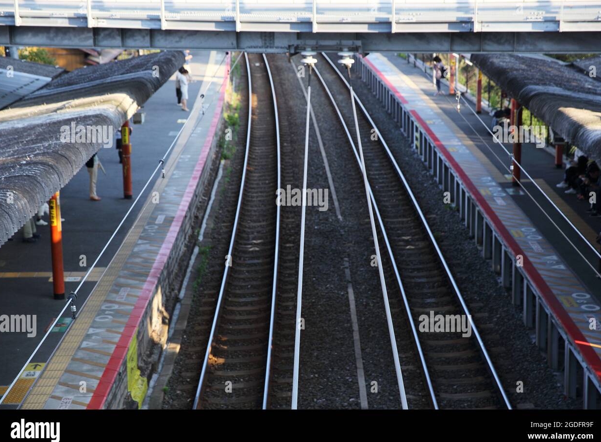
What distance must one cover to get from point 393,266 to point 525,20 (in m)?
5.09

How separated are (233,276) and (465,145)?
9006mm

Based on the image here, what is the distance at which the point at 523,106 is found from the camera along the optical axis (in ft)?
53.2

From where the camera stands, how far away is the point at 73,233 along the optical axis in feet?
51.1

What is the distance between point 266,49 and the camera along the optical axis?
1517 cm

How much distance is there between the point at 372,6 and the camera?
1485 centimetres

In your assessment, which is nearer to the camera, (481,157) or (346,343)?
(346,343)

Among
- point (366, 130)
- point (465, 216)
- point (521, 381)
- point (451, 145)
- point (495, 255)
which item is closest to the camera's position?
point (521, 381)

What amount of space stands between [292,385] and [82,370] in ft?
9.24

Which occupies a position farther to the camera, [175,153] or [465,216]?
[175,153]

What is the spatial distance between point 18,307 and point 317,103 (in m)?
18.2

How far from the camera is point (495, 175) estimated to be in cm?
1873

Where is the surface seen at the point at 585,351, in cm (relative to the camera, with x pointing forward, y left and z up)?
(1029, -365, -168)

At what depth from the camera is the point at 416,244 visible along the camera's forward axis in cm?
1636

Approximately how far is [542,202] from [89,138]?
9.73 metres

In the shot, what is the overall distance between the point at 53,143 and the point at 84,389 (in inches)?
143

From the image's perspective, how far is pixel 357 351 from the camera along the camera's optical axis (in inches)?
481

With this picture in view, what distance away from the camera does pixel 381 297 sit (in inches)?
556

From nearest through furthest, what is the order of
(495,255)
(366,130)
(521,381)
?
(521,381), (495,255), (366,130)

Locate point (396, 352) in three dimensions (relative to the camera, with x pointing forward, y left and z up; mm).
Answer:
(11459, -1375, -1884)

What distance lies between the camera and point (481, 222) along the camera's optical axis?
16634 millimetres

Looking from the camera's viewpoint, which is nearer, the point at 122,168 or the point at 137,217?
the point at 137,217

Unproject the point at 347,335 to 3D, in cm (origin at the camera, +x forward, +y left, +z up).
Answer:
(1278, -75, -182)
